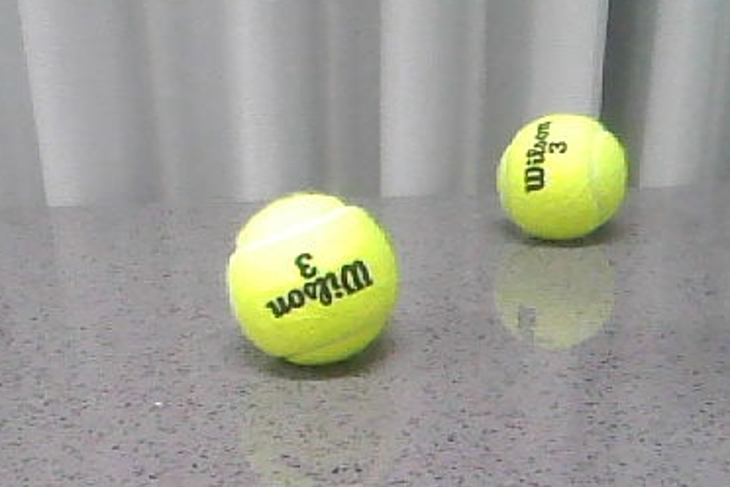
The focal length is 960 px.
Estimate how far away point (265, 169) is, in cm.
64.3
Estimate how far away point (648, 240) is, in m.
0.535
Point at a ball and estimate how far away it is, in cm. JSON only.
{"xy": [562, 167], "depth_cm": 49.7}
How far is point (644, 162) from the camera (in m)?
0.649
